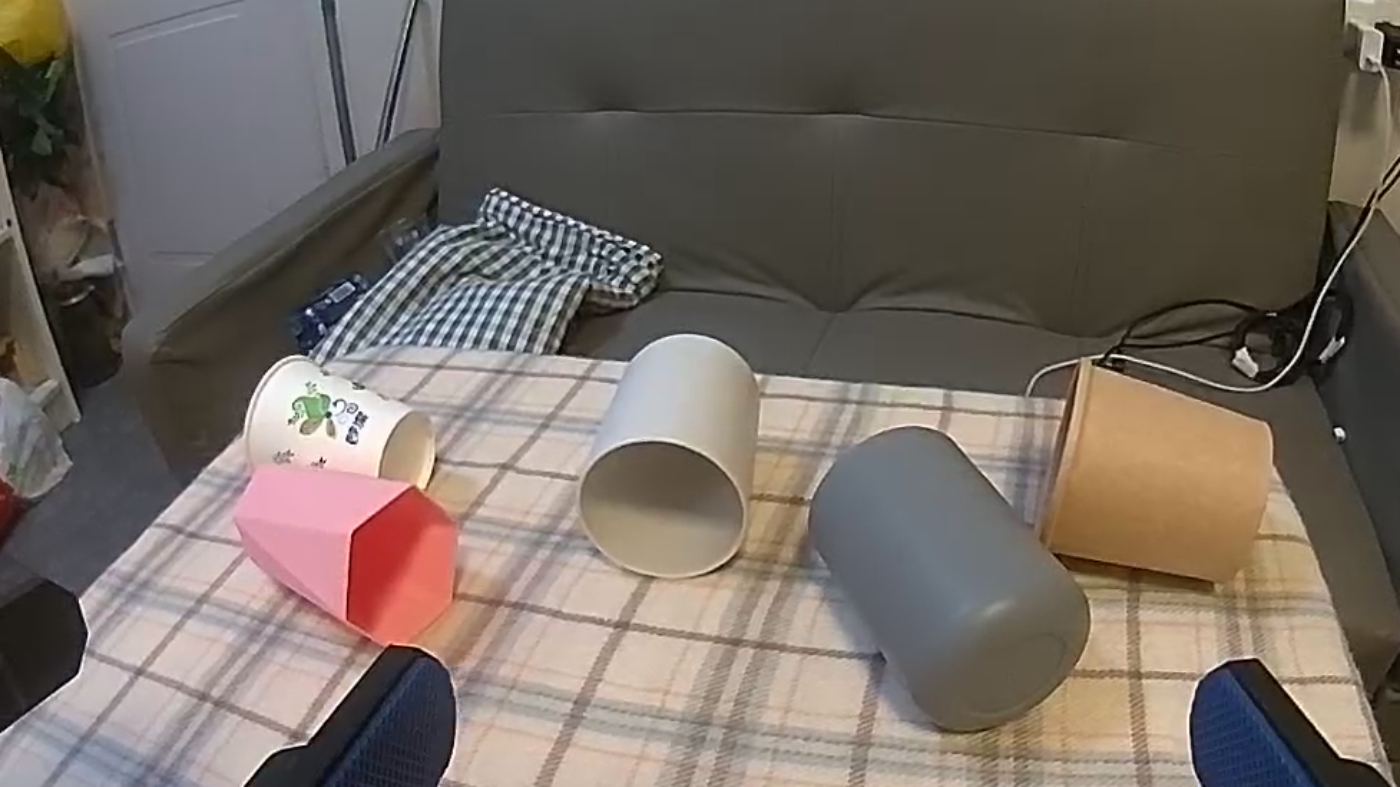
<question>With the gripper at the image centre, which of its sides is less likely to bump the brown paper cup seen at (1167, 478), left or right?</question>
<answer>Left</answer>
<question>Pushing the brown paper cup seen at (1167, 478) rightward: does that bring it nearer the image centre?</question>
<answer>No</answer>
